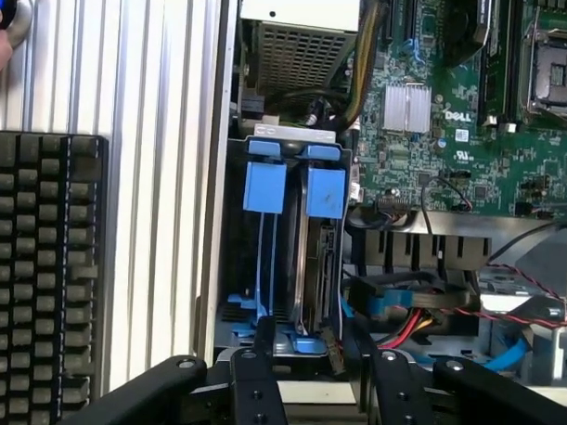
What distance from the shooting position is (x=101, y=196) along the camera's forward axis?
1.068 ft

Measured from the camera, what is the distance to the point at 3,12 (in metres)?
0.311

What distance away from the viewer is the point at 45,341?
1.001ft

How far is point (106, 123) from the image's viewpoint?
345 mm

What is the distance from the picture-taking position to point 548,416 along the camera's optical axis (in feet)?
0.250

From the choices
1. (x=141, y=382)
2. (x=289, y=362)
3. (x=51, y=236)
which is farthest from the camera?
(x=51, y=236)

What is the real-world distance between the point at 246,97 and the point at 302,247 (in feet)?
0.301

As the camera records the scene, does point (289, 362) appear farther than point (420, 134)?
No

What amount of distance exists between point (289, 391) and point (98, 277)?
226 mm

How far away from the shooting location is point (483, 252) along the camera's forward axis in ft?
0.901

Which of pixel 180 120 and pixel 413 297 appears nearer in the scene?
pixel 413 297

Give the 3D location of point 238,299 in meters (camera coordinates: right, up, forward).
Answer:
(-0.028, -0.054, 0.229)

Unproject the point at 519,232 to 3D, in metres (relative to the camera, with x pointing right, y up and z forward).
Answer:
(0.240, -0.020, 0.369)

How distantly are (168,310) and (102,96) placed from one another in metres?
0.214

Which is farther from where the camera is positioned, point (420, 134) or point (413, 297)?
point (420, 134)

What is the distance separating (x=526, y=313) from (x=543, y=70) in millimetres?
262

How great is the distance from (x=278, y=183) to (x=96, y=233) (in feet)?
0.682

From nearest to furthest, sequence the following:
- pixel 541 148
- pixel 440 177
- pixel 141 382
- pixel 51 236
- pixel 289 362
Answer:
pixel 141 382 < pixel 289 362 < pixel 51 236 < pixel 440 177 < pixel 541 148

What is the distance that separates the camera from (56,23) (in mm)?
341

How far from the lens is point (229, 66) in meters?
0.182

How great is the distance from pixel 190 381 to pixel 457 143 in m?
0.341

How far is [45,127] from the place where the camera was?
1.110 ft

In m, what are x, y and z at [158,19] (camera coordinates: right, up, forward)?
(-0.121, 0.186, 0.350)
